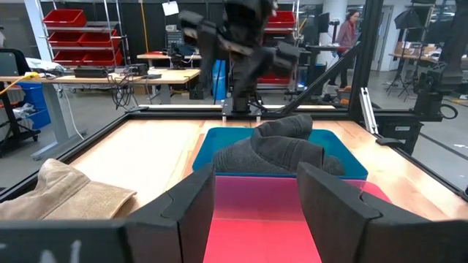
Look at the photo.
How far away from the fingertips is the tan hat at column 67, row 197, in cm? About 34.5cm from the tan hat at column 67, row 197.
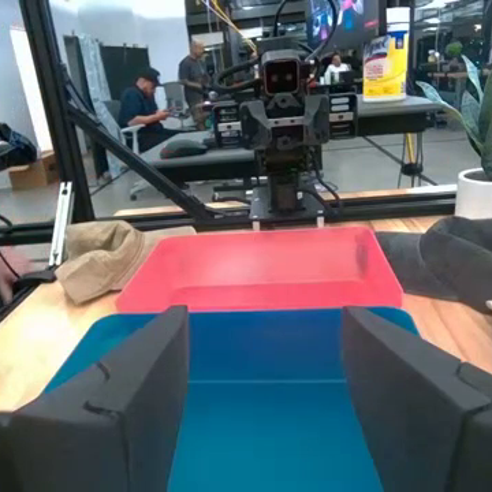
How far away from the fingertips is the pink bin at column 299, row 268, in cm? About 44.0cm from the pink bin at column 299, row 268.
